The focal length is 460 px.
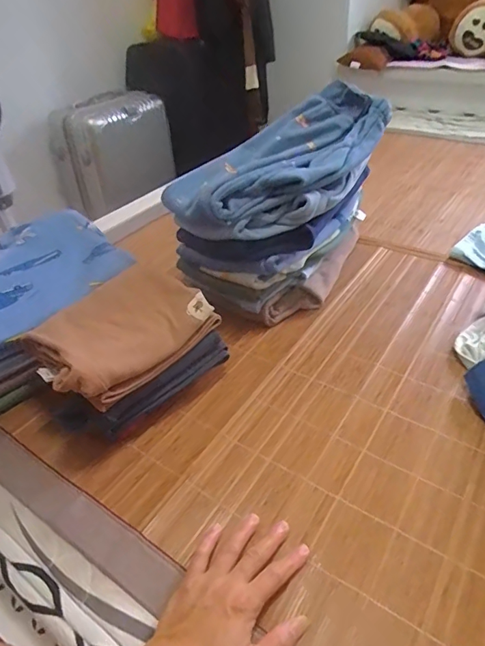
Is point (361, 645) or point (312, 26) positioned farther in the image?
point (312, 26)

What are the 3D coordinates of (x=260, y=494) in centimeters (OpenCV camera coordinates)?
(2.0, 18.6, 49.5)

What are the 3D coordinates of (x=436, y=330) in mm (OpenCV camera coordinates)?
(293, 12, 688)

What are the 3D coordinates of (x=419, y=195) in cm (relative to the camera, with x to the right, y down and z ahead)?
(40.6, -29.2, 104.5)

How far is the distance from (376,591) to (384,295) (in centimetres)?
47.1

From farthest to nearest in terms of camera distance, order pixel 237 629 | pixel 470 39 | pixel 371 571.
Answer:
pixel 470 39 > pixel 371 571 > pixel 237 629

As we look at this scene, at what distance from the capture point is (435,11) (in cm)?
167.0

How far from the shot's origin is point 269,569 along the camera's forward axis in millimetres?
419

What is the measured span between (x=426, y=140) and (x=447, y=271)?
693 mm

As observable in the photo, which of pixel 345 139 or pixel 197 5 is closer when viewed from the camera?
pixel 345 139

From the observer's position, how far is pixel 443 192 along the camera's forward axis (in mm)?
1061

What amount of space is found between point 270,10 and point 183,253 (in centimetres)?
118.9

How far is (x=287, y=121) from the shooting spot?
72.9 centimetres

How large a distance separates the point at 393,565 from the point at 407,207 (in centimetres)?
77.5

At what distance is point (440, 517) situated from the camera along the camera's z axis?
0.464 meters

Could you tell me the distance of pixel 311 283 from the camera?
0.755 meters

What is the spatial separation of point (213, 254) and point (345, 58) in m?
1.252

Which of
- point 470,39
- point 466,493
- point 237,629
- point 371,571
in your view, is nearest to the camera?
point 237,629

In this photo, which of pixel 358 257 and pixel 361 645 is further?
pixel 358 257

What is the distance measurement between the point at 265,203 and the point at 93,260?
10.30 inches

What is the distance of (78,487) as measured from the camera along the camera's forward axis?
50.3 centimetres

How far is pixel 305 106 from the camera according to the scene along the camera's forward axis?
720mm

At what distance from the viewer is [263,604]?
39.7cm
